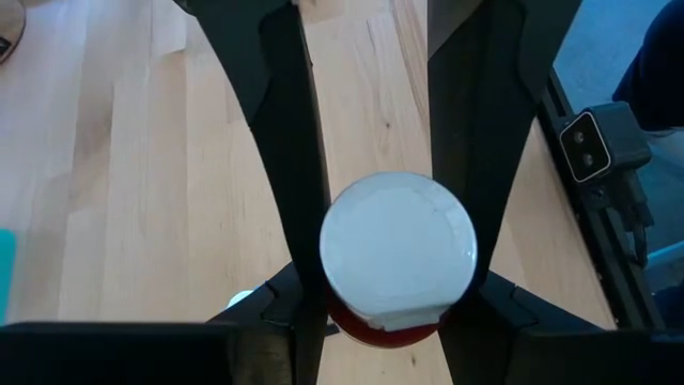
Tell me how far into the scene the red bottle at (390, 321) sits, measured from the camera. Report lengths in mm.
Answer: The camera is 60 mm from the red bottle at (390, 321).
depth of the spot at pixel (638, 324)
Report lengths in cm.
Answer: The camera is 23.9 cm from the spot at pixel (638, 324).
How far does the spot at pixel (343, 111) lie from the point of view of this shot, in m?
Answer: About 0.344 m.
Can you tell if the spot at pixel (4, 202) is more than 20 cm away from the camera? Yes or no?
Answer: yes
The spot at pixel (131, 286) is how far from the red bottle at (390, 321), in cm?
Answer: Roughly 35.3 cm.
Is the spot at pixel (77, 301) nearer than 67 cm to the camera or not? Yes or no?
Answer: yes
